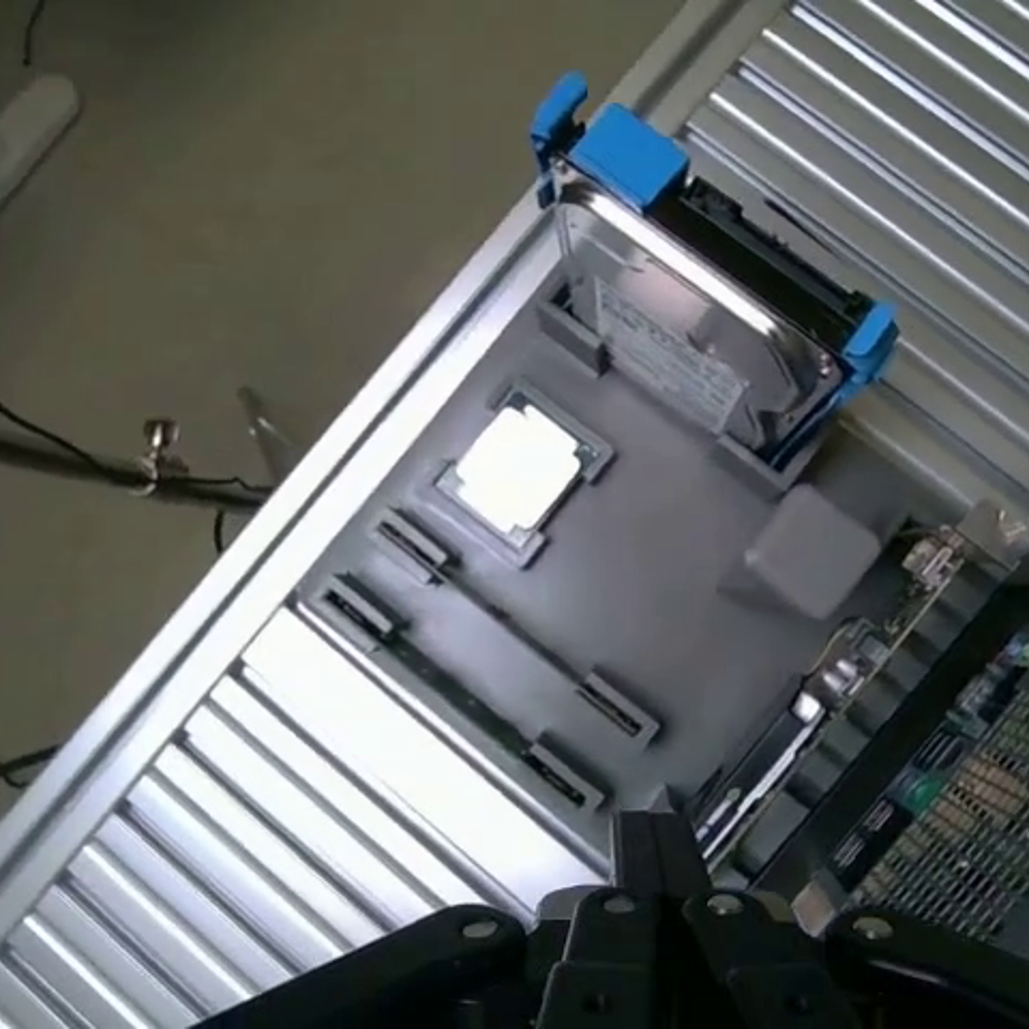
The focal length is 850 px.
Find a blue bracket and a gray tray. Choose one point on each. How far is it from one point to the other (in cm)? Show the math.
Blue bracket: pixel (629, 153), depth: about 22.4 cm
Gray tray: pixel (695, 582), depth: about 36.1 cm
Difference in the image plane: about 12.9 cm
Depth difference = 36.1 - 22.4 = 13.7 cm
Distance = sqrt(difference in the image plane^2 + depth difference^2) = sqrt(12.9^2 + 13.7^2) = 18.8 cm
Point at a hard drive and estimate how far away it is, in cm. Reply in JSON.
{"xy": [682, 354], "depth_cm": 28.4}
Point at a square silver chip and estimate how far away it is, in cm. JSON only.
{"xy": [517, 470], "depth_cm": 35.7}
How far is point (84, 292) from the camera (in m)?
1.290
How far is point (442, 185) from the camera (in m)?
1.266
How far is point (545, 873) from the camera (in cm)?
35.8
